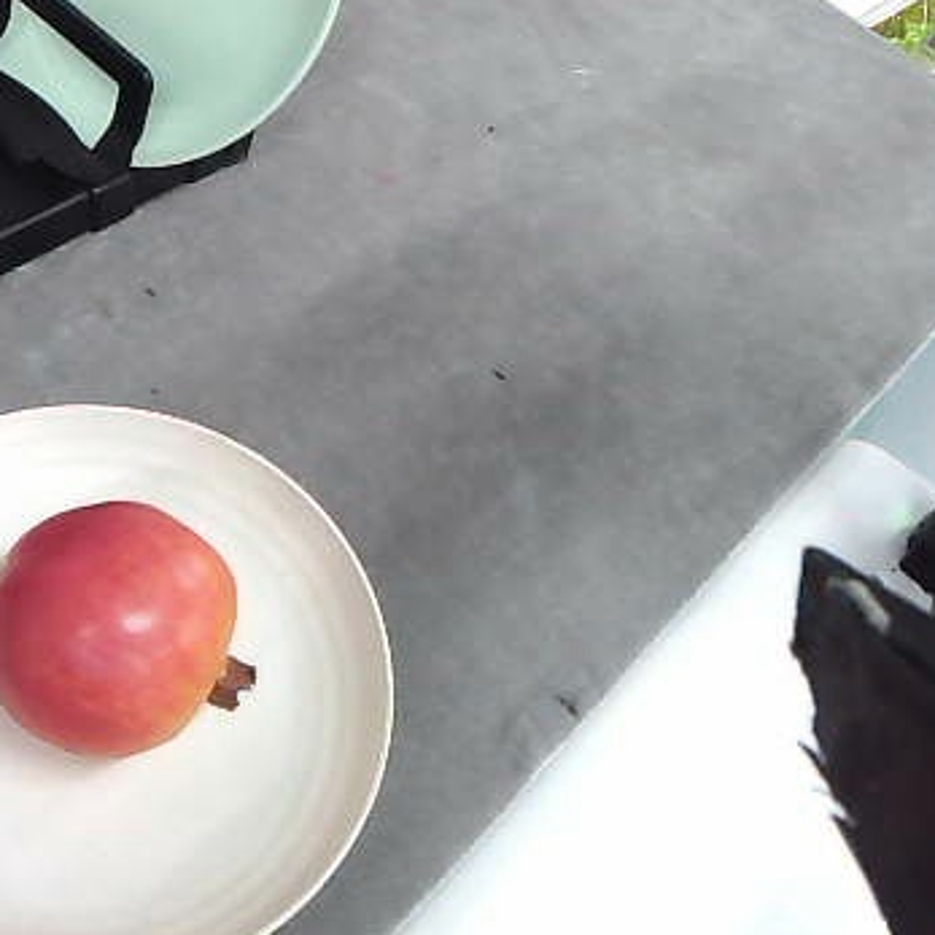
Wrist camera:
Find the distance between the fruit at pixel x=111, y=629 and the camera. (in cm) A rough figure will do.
Looks like 38 cm.

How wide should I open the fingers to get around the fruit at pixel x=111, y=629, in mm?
Looks like 80 mm.

